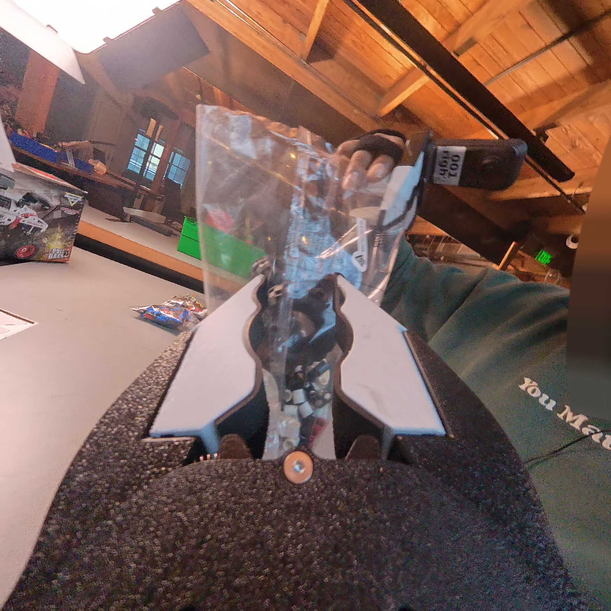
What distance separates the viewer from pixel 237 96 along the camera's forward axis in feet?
12.482

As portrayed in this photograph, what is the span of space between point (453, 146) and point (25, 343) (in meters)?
0.501

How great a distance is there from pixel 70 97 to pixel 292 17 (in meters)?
3.219

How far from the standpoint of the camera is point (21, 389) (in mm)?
224

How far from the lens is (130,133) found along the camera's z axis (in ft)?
10.593

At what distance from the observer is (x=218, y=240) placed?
5.94 inches

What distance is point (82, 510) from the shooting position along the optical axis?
0.049 meters

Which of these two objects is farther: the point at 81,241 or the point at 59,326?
the point at 81,241

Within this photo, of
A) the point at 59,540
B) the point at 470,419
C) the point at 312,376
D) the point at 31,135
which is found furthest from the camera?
the point at 31,135

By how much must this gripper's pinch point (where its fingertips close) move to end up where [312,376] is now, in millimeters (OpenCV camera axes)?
(4, 57, 2)

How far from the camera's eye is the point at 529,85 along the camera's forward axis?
2.634m

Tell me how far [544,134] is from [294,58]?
309.4cm

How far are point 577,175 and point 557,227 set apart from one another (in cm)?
128.6

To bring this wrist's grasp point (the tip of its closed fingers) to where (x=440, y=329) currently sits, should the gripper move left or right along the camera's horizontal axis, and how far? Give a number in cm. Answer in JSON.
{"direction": "right", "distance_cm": 22.4}

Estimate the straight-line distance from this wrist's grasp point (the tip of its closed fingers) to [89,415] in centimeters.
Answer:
23.5

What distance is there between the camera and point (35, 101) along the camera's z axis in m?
1.020

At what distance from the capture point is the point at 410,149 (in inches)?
8.95

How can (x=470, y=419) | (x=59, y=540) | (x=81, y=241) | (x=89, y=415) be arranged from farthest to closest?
(x=81, y=241), (x=89, y=415), (x=470, y=419), (x=59, y=540)

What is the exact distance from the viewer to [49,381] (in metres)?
0.243

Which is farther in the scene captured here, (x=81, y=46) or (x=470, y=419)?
(x=81, y=46)

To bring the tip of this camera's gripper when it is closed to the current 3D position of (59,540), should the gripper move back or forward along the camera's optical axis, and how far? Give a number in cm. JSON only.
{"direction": "back", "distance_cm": 10.7}

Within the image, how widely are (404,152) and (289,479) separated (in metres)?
0.269

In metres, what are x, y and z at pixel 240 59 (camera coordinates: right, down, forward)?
(-0.896, -3.380, 3.529)

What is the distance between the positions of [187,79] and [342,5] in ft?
9.734

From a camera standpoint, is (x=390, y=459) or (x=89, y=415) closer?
(x=390, y=459)

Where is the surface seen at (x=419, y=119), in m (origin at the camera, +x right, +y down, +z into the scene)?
(1.663, -2.719, 3.747)

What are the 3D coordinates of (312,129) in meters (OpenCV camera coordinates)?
(0.104, -2.559, 3.731)
